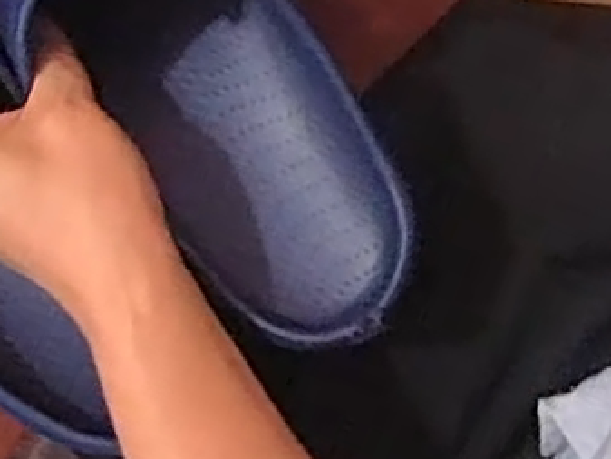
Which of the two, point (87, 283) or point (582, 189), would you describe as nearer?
point (87, 283)

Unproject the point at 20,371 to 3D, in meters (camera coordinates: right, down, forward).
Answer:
(-0.108, 0.054, 0.407)

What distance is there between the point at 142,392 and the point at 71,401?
7.0 centimetres

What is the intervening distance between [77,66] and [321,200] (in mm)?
111

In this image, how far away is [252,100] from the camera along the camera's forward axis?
0.434m

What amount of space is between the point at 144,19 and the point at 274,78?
60mm

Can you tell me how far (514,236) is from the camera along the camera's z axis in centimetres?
51.4

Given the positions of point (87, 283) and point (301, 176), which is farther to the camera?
point (301, 176)

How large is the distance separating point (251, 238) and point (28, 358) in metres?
0.099

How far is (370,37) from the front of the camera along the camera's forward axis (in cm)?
48.5

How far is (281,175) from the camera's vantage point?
0.433 metres

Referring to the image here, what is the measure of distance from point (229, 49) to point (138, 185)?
0.091 m

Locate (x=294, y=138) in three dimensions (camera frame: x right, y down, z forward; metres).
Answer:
(-0.004, -0.037, 0.431)

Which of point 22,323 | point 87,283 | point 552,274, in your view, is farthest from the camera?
point 552,274

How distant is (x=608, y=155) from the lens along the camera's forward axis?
0.516 meters

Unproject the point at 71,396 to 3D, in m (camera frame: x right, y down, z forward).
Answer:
(-0.091, 0.065, 0.416)

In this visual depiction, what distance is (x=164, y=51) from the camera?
439mm

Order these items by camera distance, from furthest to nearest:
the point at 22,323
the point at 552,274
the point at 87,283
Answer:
the point at 552,274, the point at 22,323, the point at 87,283

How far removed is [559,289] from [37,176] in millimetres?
258

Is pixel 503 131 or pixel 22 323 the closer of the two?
pixel 22 323

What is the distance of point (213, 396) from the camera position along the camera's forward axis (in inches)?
14.34

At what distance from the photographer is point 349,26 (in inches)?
18.90

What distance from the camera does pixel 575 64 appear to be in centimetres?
52.0
